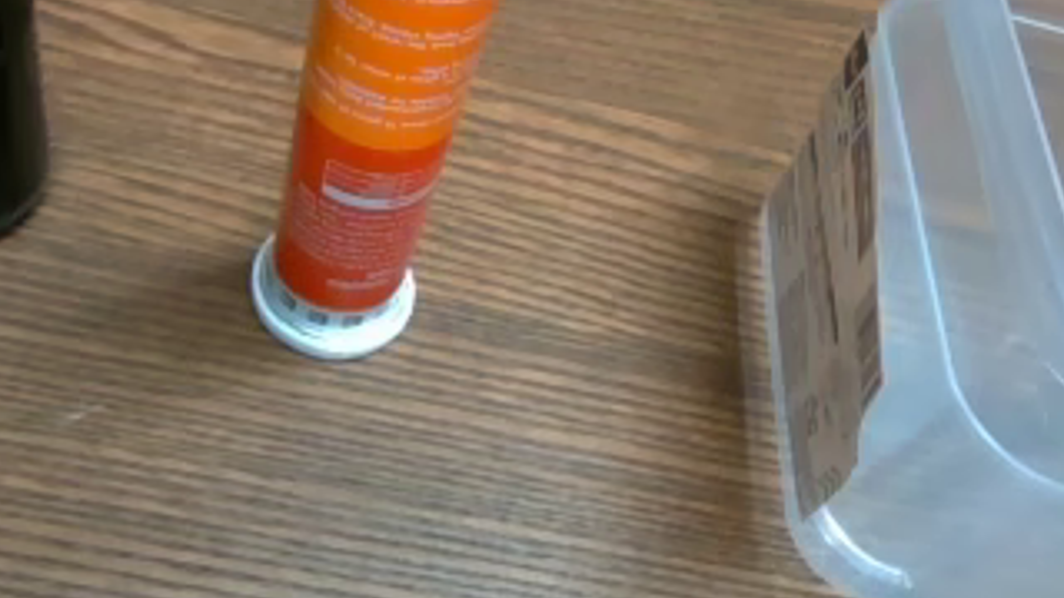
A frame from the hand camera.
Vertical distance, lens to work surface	20 centimeters
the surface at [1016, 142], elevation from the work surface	10 centimeters
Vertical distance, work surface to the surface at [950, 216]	8 centimeters
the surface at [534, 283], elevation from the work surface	0 centimeters
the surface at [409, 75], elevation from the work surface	8 centimeters
